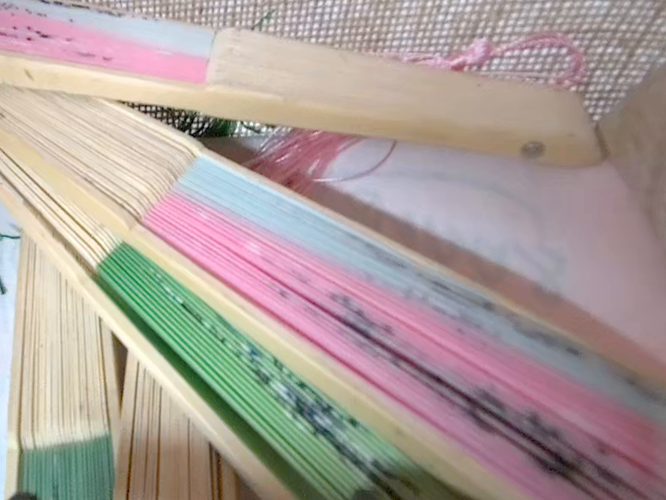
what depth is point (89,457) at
105 millimeters
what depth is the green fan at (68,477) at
102 millimeters
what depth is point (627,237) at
175 millimeters
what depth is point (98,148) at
130 millimeters
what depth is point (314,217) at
131 millimeters
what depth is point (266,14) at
157 millimeters
